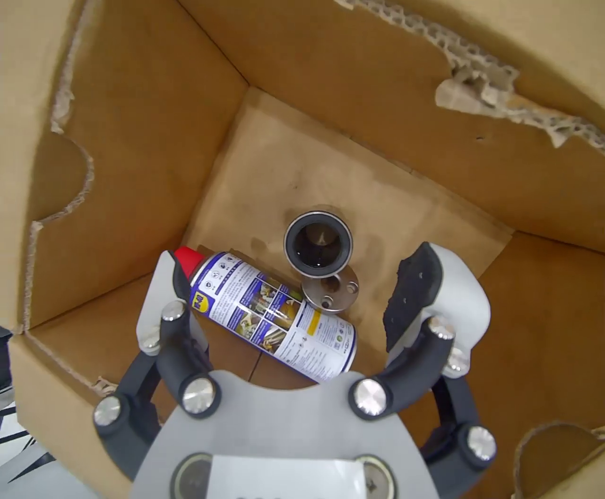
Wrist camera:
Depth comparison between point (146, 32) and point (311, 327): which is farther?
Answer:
Point (311, 327)
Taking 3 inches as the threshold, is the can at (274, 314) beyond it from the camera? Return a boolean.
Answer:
True
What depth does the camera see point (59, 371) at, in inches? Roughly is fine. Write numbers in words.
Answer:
Five inches
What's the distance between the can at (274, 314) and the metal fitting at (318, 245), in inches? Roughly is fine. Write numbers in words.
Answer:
Three inches
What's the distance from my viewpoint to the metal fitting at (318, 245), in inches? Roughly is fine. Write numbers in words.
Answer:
Eight inches
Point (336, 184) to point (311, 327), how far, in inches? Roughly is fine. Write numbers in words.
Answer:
Five inches
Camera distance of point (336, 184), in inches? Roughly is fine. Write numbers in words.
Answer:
Nine inches
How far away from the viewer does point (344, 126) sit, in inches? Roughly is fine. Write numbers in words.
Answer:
Seven inches
